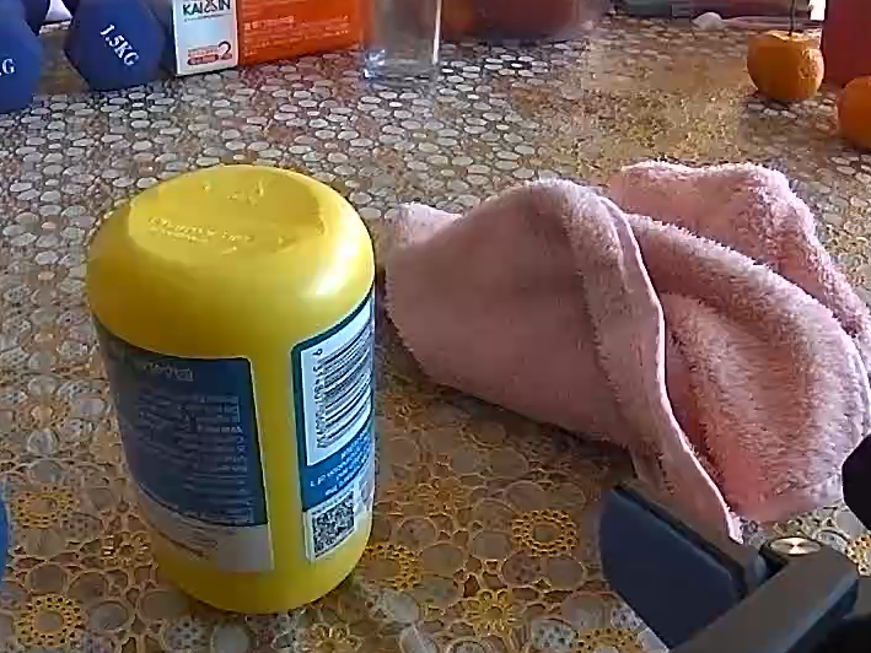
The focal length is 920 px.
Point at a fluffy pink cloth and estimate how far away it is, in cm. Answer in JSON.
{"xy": [673, 311], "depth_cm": 26.2}
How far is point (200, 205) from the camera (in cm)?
19.7
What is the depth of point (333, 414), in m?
0.197
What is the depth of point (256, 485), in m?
0.198
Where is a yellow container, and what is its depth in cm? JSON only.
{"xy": [230, 278], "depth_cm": 17.9}
